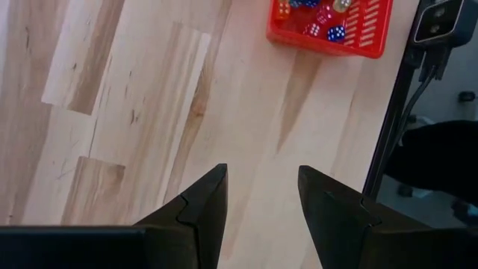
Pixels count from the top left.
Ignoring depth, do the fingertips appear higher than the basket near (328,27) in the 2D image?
no
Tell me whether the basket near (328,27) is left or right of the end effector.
right
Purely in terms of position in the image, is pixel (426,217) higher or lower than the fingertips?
lower
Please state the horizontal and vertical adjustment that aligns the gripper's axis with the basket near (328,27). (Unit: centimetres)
9 cm to the right, 8 cm up
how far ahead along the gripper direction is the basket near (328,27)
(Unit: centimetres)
about 20 cm
